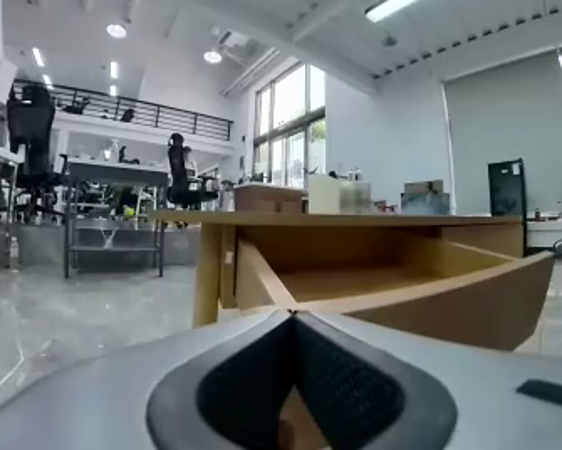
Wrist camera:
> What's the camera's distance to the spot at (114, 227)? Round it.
approx. 1.8 meters
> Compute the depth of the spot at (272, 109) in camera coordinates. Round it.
approx. 6.6 meters
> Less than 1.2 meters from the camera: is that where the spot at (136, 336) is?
yes
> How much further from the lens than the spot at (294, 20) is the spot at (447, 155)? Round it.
approx. 0.6 meters
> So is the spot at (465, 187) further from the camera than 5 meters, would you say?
no
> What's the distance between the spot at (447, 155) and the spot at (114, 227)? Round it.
approx. 4.1 meters
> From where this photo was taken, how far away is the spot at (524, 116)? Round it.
approx. 2.3 meters
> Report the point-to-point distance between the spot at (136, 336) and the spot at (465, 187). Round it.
approx. 4.0 meters
